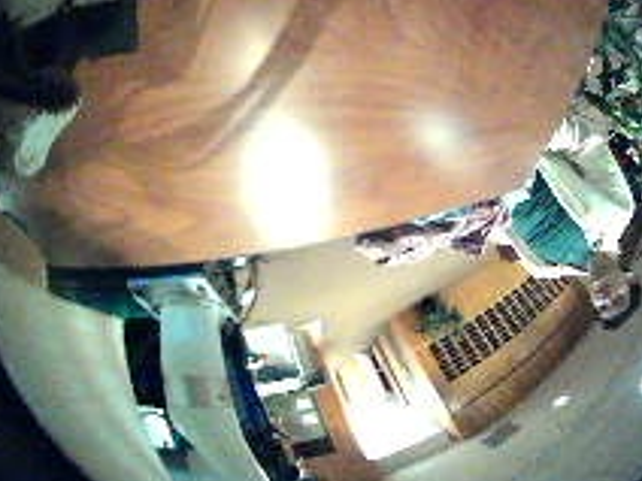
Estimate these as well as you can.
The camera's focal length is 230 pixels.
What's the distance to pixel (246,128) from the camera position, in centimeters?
The depth is 11.0 centimeters.
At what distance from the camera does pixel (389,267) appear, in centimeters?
The camera is 243.6 centimeters from pixel (389,267).
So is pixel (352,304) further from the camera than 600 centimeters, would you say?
No
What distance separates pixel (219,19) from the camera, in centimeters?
I'd say 6.3 centimeters.
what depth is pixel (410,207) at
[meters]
It's about 0.213 meters away.
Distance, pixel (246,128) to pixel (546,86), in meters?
About 0.279 meters apart.
